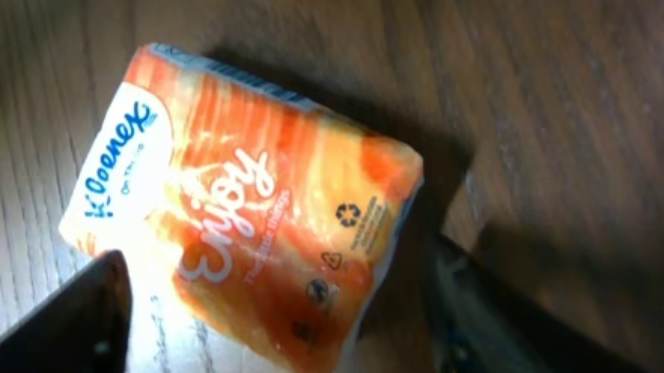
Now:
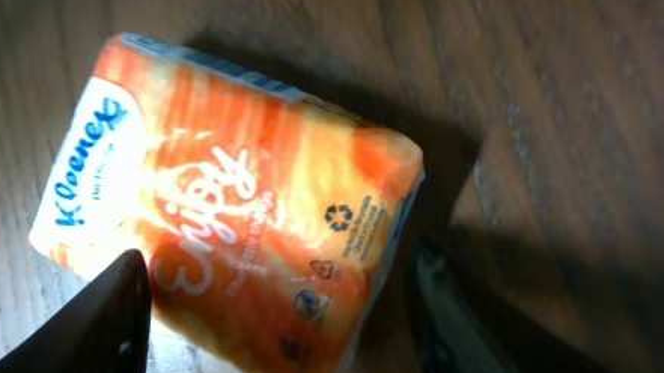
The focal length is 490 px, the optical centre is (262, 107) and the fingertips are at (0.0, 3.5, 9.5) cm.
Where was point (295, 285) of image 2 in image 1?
[307, 275]
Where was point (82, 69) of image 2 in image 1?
[104, 74]
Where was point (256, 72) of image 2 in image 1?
[273, 84]
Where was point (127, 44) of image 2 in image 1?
[155, 54]
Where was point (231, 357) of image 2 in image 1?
[246, 339]
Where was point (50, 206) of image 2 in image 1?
[80, 199]
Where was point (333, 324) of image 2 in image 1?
[340, 309]
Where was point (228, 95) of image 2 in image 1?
[250, 104]
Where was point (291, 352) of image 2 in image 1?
[302, 334]
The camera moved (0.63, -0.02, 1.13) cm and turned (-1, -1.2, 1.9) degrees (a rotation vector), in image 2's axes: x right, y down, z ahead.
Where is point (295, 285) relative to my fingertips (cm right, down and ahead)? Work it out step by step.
Same point in image 1: (307, 275)
Lens distortion: small
Without the rotation = (307, 275) rotated by (1, 1.2, -1.9) degrees = (322, 264)
Disparity in x = 322 - 295 = 27 px
Pixels from centre = 322 - 262 = 60 px
Depth = (focal length · move right - pixels from centre · move ahead) / disparity = (490 · 0.63 - 60 · 1.13) / 27 = (308.7 - 67.8) / 27 = 240.9 / 27 = 8.9 cm
Right of the camera = (x - centre x) · depth / focal length = (295 - 262) · 8.9 / 490 = 0.6 cm
Down from the camera = (y - centre y) · depth / focal length = (285 - 107) · 8.9 / 490 = 3.2 cm
From the fingertips = (right, down, depth) - fingertips = (0.6, 3.2, 8.9) - (0.0, 3.5, 9.5) = (0.6, -0.3, -0.6) cm
Between the fingers? yes
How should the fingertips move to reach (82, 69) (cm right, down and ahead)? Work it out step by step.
Same point in image 1: (104, 74)
Lens distortion: small
Without the rotation = (104, 74) rotated by (1, 1.2, -1.9) degrees = (114, 71)
Disparity in x = 114 - 82 = 32 px
Pixels from centre = 114 - 262 = -148 px
Depth = (focal length · move right - pixels from centre · move ahead) / disparity = (490 · 0.63 - (-148) · 1.13) / 32 = (308.7 - (-167.24)) / 32 = 475.94 / 32 = 14.9 cm
Right of the camera = (x - centre x) · depth / focal length = (82 - 262) · 14.9 / 490 = -5.5 cm
Down from the camera = (y - centre y) · depth / focal length = (69 - 107) · 14.9 / 490 = -1.2 cm
From the fingertips = (right, down, depth) - fingertips = (-5.5, -1.2, 14.9) - (0.0, 3.5, 9.5) = (-5.5, -4.7, 5.4) cm
Between the fingers? no
